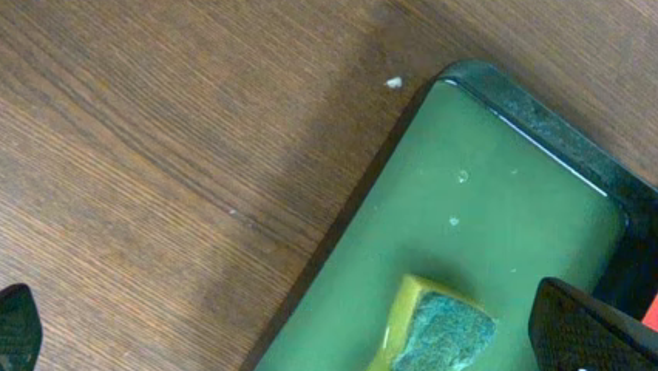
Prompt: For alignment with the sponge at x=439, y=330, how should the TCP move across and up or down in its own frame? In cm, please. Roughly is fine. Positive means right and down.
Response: [9, 16]

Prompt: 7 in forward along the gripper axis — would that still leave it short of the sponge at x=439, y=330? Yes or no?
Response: No

